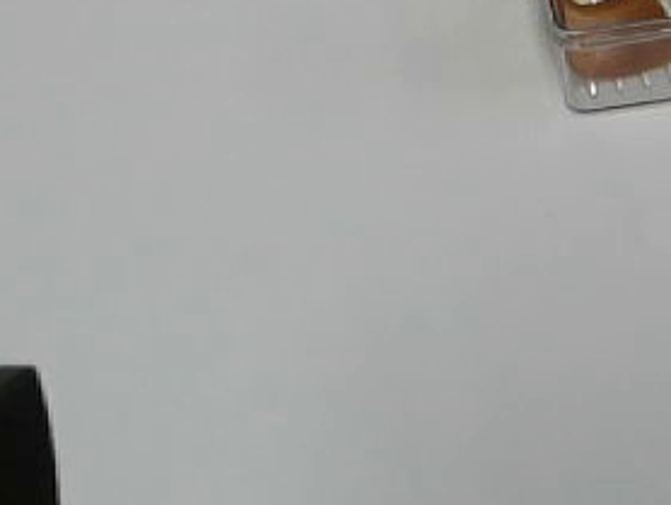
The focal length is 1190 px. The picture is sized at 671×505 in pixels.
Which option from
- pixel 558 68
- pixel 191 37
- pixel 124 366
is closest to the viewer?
pixel 124 366

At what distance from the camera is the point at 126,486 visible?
1.306 feet

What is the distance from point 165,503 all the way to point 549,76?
22.1cm

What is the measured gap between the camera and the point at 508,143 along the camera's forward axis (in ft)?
1.502

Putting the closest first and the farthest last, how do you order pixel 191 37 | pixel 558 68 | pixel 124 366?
pixel 124 366, pixel 558 68, pixel 191 37

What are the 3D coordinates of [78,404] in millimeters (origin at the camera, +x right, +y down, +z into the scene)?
(-85, 50, 418)

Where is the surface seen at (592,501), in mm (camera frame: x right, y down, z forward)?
(79, 76, 371)

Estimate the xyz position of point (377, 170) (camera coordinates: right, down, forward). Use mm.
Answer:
(16, -32, 459)

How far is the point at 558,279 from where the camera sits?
419mm

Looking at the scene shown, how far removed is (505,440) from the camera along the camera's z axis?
1.270ft

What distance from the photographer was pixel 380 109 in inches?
18.77

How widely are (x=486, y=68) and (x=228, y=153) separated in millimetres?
110

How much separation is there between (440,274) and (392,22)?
0.133m

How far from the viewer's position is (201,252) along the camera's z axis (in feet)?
1.468

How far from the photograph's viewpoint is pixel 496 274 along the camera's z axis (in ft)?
1.389

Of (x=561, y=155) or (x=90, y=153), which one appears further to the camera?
(x=90, y=153)

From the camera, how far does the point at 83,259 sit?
454 millimetres

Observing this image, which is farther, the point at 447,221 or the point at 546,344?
the point at 447,221

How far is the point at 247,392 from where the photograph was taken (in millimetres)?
411

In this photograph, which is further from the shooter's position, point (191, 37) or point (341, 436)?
point (191, 37)

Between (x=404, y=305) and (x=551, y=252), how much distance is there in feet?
0.185

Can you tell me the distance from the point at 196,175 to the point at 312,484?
0.459ft

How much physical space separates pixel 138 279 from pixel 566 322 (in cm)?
15.5
